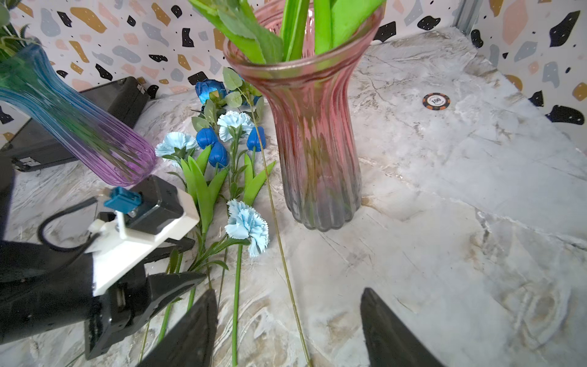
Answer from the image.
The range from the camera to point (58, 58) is 53.1 centimetres.
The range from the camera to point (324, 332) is 21.9 centimetres.
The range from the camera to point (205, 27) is 49.1 centimetres.
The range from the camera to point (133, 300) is 17.5 centimetres.
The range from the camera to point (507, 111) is 31.0 centimetres.
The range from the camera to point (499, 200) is 24.9 centimetres.
